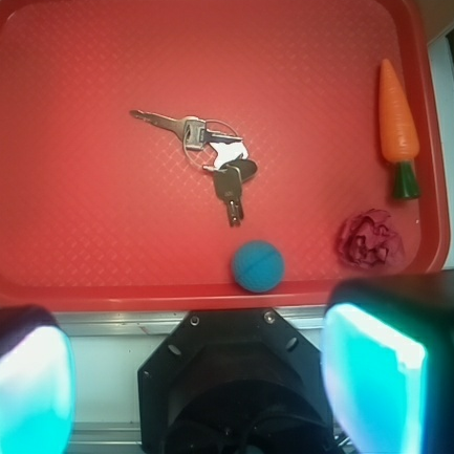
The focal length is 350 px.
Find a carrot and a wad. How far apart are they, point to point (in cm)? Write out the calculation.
Carrot: at (396, 128), depth ≈ 28.2 cm
Wad: at (370, 240), depth ≈ 25.4 cm
Gap across the image ≈ 9.8 cm
Depth gap = 28.2 - 25.4 = 2.8 cm
Total distance = √(gap across the image² + depth gap²) = √(9.8² + 2.8²) = 10.2 cm
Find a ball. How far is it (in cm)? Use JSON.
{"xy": [257, 267], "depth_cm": 26.4}
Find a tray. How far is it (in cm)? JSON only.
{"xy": [92, 44], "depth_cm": 31.2}
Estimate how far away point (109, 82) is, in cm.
30.9
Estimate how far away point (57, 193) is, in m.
0.300
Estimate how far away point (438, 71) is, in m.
0.305
